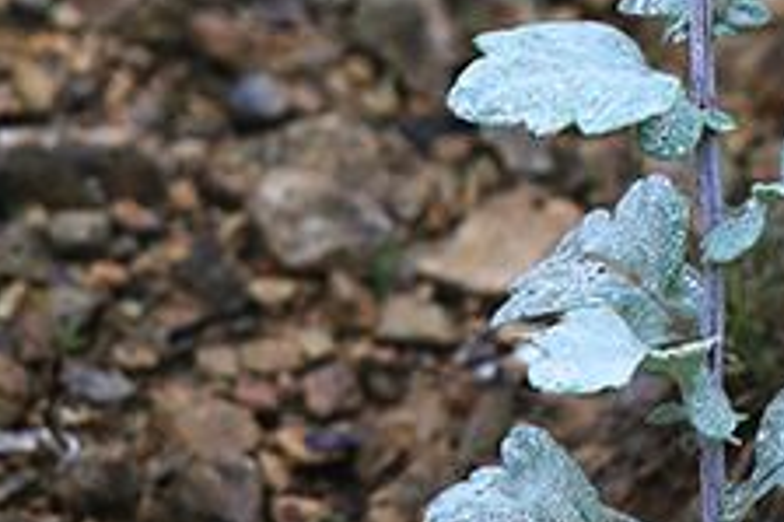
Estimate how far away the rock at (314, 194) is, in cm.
306.6
